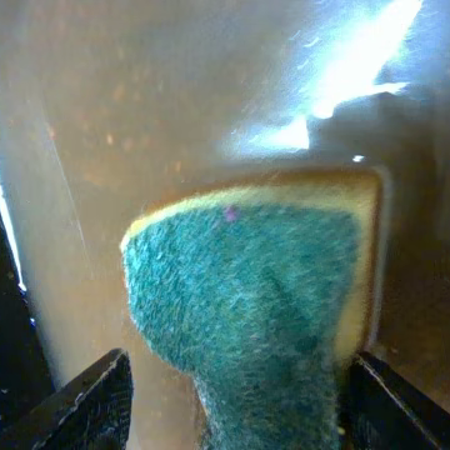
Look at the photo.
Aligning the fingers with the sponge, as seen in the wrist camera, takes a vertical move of 3 centimetres up.
